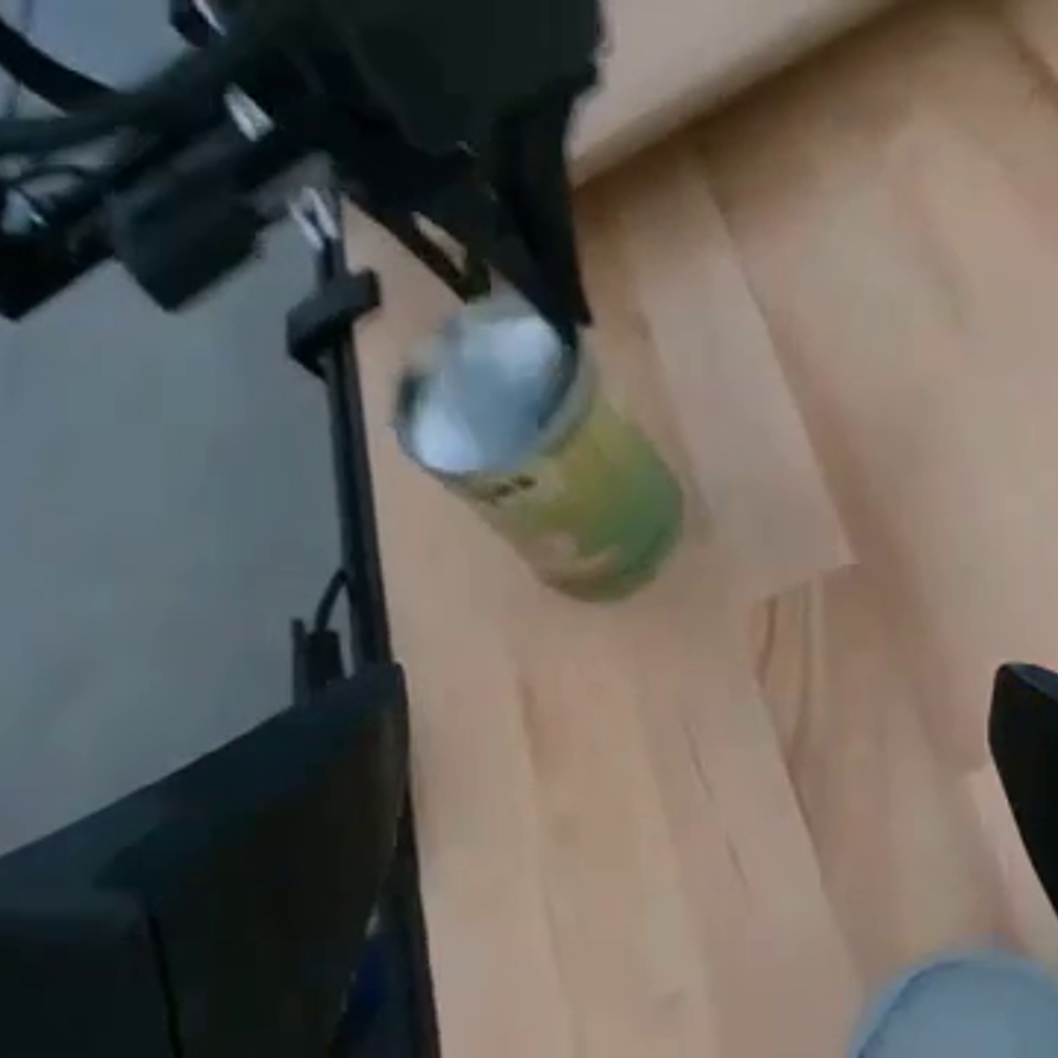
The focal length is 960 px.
need width of the silver-topped can -> 6 centimetres.
Actual length of the silver-topped can, please. -> 12 centimetres.
Find the distance between the silver-topped can and the camera. -> 29 centimetres.
